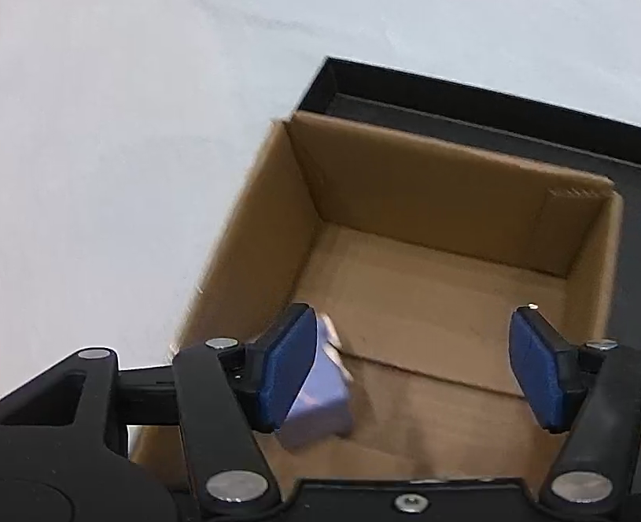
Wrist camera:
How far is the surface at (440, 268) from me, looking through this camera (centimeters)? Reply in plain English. 31.7 cm or so.
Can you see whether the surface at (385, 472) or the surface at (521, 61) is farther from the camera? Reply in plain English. The surface at (521, 61).
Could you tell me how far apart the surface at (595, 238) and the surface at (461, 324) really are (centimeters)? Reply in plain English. 9.2 cm or so.
